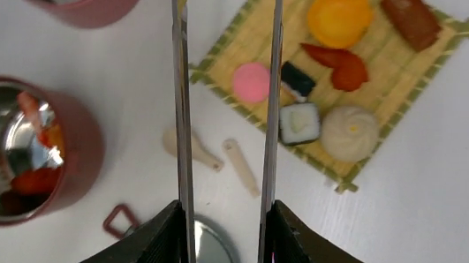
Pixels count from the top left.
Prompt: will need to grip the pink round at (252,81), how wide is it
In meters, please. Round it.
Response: 0.04 m

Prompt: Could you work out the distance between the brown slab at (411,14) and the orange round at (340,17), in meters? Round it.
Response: 0.07 m

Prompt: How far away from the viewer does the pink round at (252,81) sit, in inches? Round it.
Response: 15 in

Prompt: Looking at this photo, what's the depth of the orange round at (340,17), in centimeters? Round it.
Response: 35 cm

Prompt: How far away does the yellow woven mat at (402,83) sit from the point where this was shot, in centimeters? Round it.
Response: 37 cm

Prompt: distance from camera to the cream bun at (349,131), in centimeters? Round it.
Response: 34 cm

